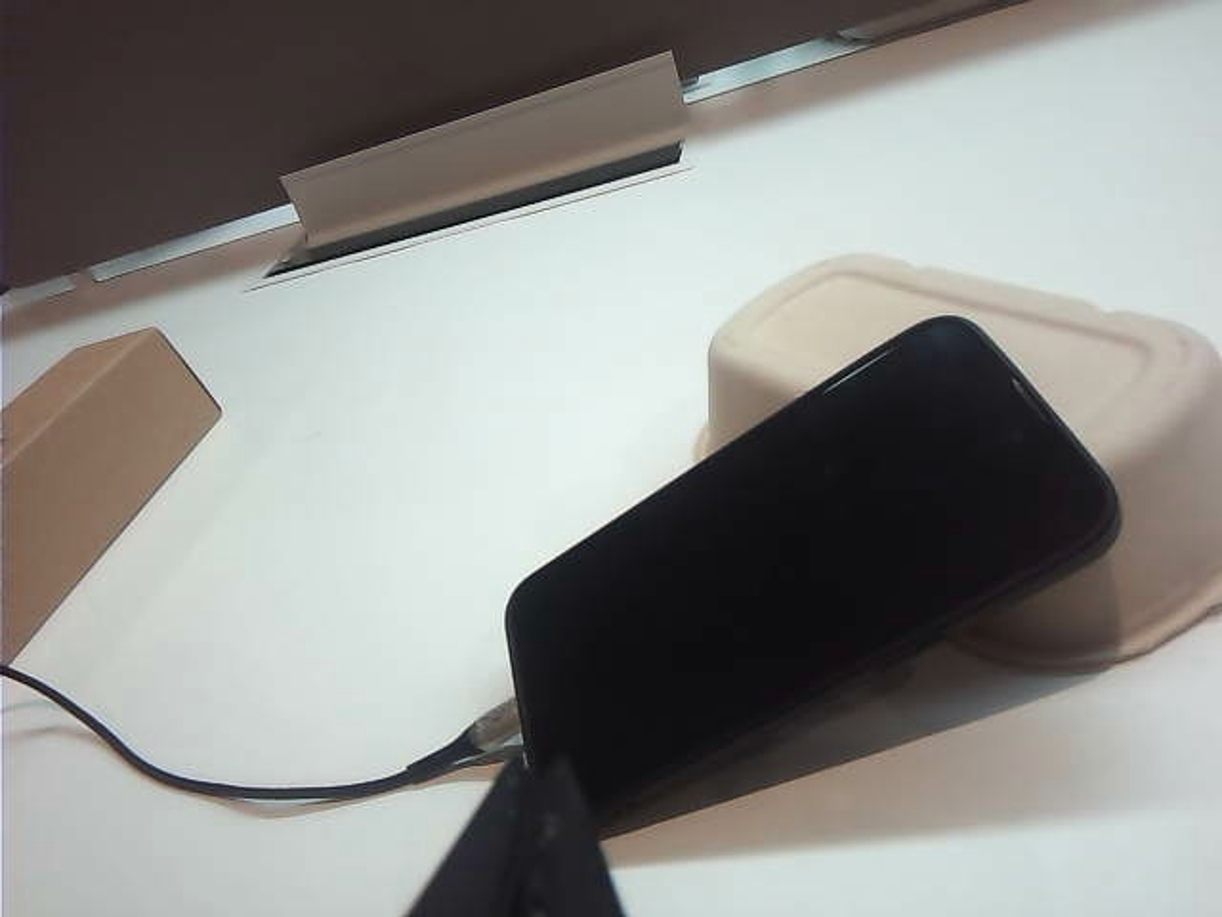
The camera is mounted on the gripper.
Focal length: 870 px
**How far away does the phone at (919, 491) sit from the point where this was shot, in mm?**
217

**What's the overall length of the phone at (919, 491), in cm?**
16.4

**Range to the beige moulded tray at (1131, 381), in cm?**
23.2

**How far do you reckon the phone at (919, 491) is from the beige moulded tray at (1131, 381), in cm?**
6.9

